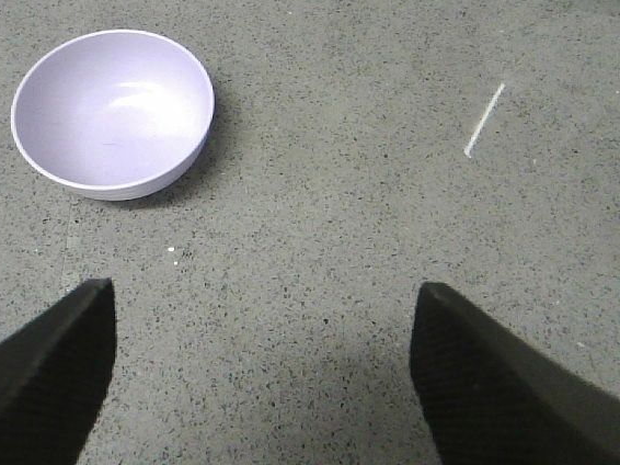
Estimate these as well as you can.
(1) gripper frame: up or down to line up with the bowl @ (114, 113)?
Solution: It's down.
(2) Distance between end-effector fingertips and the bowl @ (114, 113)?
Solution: Around 0.330 meters, I'd say.
